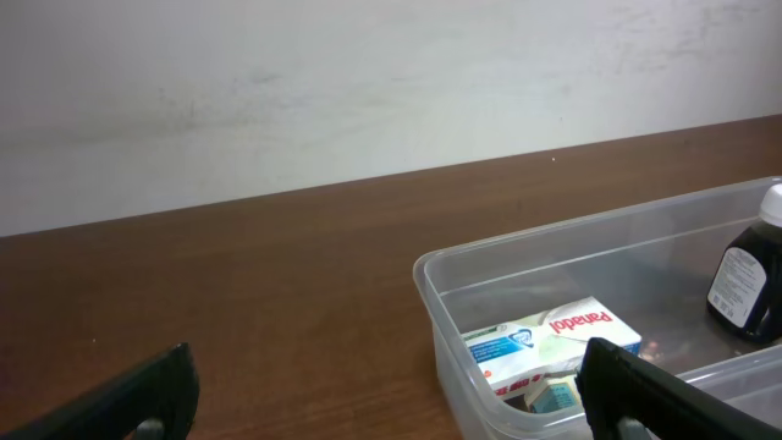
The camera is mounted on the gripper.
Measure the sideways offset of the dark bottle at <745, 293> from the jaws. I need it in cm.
25.6 centimeters right

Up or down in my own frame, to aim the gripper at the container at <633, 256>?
Down

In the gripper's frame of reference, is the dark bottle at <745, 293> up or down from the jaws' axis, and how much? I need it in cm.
10.0 centimeters down

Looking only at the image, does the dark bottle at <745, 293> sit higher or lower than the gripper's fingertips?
Higher

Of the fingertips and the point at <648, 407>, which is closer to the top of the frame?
The fingertips

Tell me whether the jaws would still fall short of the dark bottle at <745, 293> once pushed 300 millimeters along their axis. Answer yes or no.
No

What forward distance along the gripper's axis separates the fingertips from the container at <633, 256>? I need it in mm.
192 millimeters

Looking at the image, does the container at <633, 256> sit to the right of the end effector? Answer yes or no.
Yes

